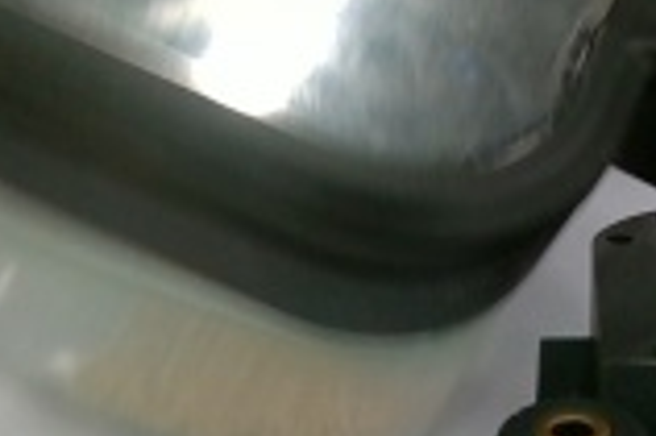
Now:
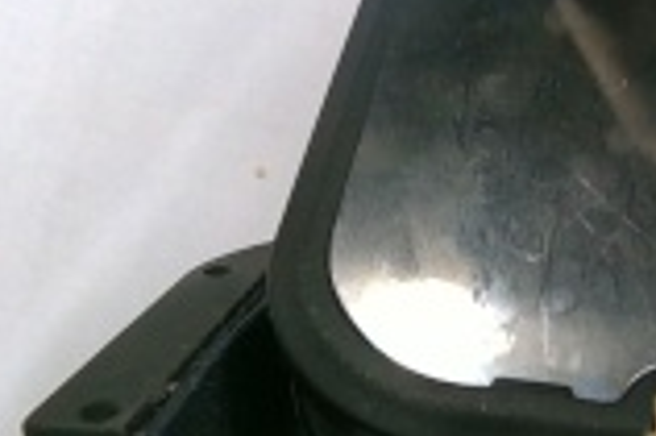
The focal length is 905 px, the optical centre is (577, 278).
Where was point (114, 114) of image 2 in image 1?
out of view
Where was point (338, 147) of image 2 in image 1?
out of view
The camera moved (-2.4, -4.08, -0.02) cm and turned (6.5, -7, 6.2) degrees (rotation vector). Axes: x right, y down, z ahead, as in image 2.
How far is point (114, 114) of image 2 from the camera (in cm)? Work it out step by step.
Same point in image 1: out of view, so can't triangulate
Depth ≈ 19.3 cm
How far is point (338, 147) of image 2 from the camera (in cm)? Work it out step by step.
Same point in image 1: out of view, so can't triangulate
Depth ≈ 7.9 cm
